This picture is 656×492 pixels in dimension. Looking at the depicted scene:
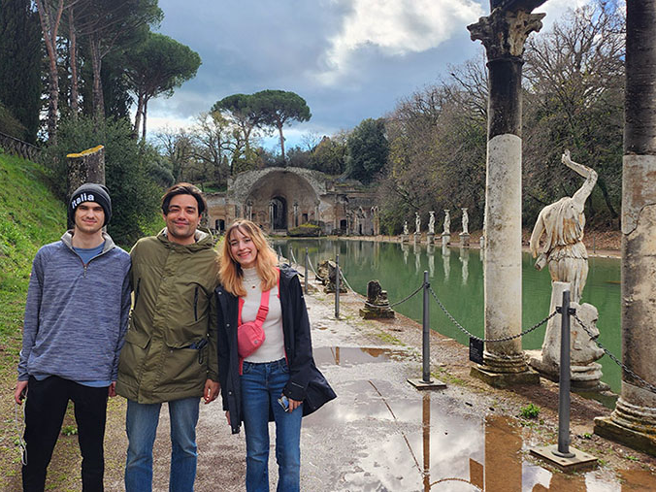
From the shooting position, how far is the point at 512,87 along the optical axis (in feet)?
17.0

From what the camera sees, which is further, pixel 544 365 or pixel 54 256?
pixel 544 365

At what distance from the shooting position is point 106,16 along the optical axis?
80.0 feet

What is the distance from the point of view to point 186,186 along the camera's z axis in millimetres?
2487

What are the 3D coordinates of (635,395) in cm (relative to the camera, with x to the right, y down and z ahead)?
(217, 106, 356)

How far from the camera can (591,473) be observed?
10.3ft

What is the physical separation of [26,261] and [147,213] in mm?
8272

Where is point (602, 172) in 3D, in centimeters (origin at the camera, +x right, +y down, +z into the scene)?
(1406, -378, 2583)

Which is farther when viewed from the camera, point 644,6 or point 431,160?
point 431,160

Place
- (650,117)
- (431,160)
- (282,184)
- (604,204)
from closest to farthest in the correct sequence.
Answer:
(650,117) < (604,204) < (431,160) < (282,184)

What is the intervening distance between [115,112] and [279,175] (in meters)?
20.2

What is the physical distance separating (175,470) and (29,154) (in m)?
20.8

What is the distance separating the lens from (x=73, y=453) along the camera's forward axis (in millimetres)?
3344

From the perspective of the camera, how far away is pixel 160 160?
41226 millimetres

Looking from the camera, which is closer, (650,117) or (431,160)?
(650,117)

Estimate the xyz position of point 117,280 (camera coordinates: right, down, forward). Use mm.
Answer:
(-974, 162, 2357)

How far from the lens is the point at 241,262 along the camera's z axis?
7.86 ft

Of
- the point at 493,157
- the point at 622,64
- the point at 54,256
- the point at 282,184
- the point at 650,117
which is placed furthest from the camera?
the point at 282,184

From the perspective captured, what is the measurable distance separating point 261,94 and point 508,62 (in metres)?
53.6

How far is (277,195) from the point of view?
51927 mm

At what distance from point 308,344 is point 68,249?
1.19 metres

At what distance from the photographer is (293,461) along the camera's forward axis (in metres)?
2.36

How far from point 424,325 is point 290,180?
152 ft
